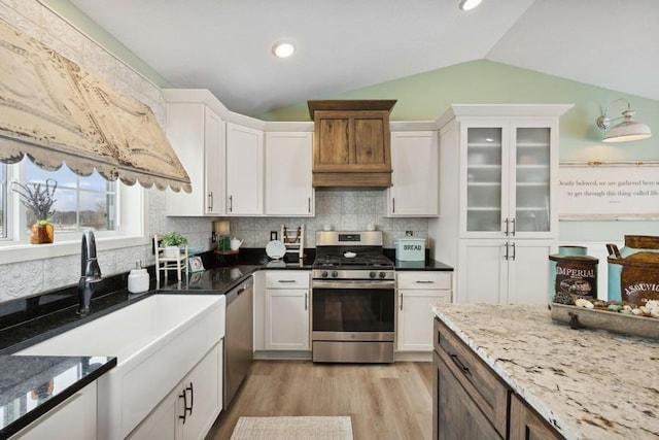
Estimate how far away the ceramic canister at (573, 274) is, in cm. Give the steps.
Endpoints: (569, 245), (569, 303)
Real size ≈ 21.8 cm
Size in the image = 303 - 245 = 58 px
Focal length ≈ 310 px
Depth = focal length * real size / size in the image = 310 * 21.8 / 58 = 116.5 cm
